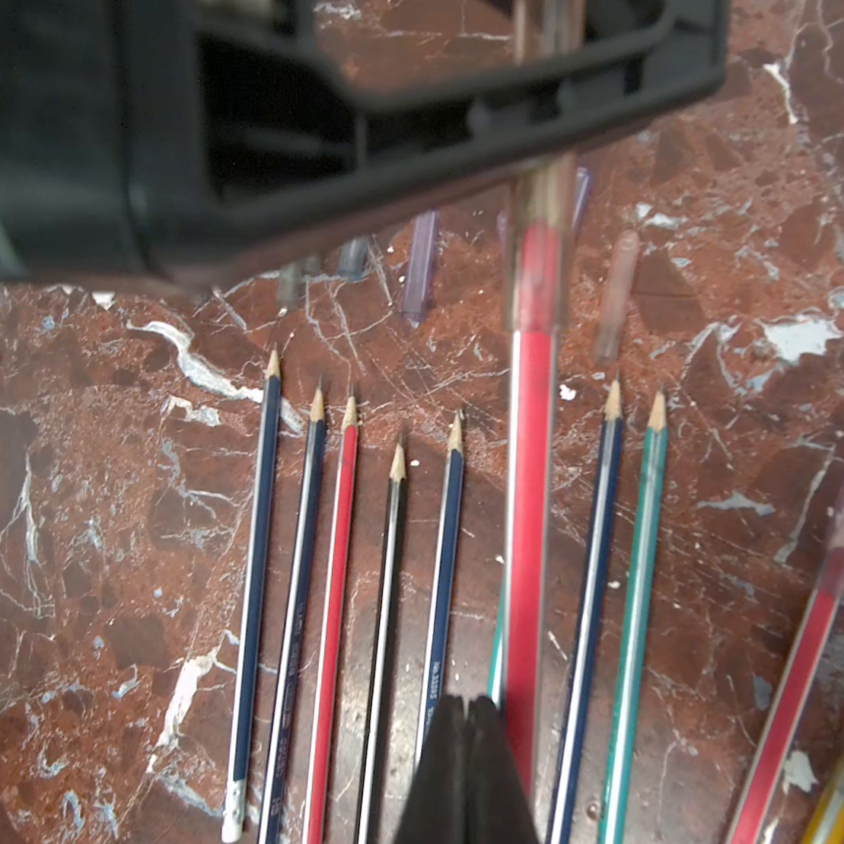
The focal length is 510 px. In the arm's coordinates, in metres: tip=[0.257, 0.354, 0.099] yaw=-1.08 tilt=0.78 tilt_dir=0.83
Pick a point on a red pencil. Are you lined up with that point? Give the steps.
Red pencil: pixel (317, 787)
Spot straight below the gripper: (544, 651)
Error right in the picture ≈ -0.081 m
Error up in the picture ≈ -0.045 m
Picture right, in the arm's axes = (cos(yaw), sin(yaw)) = (cos(-1.08), sin(-1.08)) = (0.471, -0.882)
Picture up, in the arm's axes = (-sin(yaw), cos(yaw)) = (0.882, 0.471)
Move = error right × picture right + error up × picture up = -0.081 × (0.471, -0.882) + (-0.045) × (0.882, 0.471) = (-0.078, 0.050) m
Target = tip + move = (0.257, 0.354) + (-0.078, 0.050) = (0.179, 0.404) m
Length of the move = √((-0.078)² + 0.050²) = 0.093 m
Lined up (within 0.02 m)? 0.093 ≥ 0.02, so no
